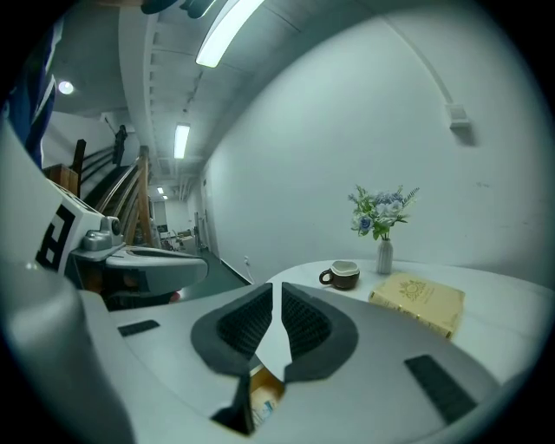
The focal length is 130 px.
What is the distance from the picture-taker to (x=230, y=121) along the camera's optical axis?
1514mm

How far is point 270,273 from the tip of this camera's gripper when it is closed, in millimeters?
1208

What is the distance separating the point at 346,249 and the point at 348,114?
0.701 meters

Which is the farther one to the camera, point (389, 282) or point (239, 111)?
point (239, 111)

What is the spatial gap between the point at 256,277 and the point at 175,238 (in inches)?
147.84

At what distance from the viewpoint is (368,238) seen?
0.543 meters

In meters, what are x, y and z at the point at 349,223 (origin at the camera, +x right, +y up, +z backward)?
(0.363, -0.013, -0.614)

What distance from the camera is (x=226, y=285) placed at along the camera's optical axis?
1.709 meters

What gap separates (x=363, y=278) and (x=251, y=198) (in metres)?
1.137

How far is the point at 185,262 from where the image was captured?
11.0cm

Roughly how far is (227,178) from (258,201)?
2.790 ft

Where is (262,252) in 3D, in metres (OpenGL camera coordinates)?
(-0.147, -0.318, -1.271)

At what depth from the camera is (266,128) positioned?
0.985 meters

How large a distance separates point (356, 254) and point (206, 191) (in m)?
3.126

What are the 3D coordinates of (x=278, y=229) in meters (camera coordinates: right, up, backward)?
(0.013, -0.069, -1.034)

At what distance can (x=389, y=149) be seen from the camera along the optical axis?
0.417 metres

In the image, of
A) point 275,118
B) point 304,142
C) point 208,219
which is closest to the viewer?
point 304,142

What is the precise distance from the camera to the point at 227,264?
2.216 metres

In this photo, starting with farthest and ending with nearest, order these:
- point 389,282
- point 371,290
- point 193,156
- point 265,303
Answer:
point 193,156 > point 371,290 > point 389,282 > point 265,303

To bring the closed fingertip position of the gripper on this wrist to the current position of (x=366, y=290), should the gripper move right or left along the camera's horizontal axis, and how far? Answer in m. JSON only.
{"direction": "right", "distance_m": 0.282}

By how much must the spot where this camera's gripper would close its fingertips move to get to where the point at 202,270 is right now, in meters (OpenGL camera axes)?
(-0.074, -0.001, -0.020)

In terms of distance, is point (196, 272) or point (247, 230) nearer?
point (196, 272)

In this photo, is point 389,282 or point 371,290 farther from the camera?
point 371,290

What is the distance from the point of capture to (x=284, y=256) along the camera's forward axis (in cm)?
101.6

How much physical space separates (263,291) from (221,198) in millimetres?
2138

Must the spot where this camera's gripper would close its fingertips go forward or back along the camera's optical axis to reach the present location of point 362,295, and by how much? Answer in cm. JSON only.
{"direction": "forward", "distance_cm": 20.8}

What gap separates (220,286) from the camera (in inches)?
66.01
